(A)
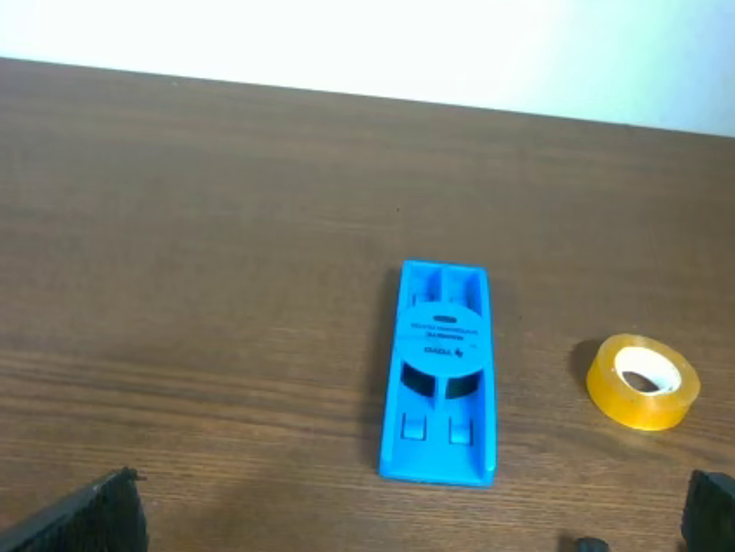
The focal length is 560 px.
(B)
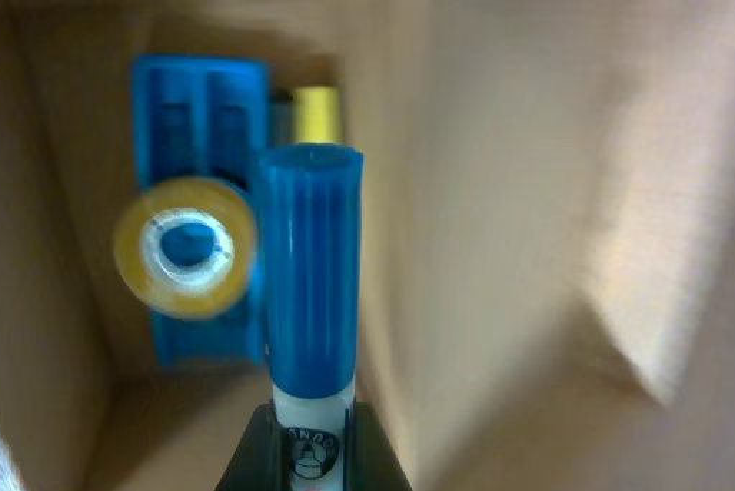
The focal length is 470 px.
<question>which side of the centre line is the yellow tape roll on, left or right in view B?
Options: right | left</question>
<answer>left</answer>
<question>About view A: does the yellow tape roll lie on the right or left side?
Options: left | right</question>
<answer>right</answer>
